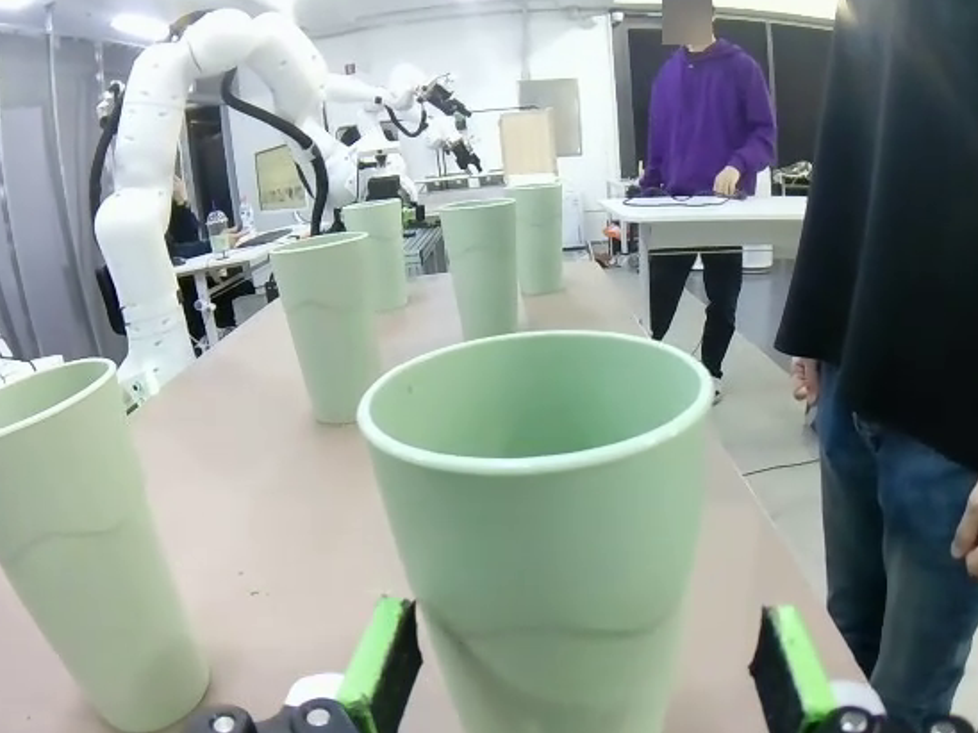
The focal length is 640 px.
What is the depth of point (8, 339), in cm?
256.6
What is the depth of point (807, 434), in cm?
242.6
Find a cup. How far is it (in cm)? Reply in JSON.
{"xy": [486, 420], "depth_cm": 20.2}
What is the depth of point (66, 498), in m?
0.188
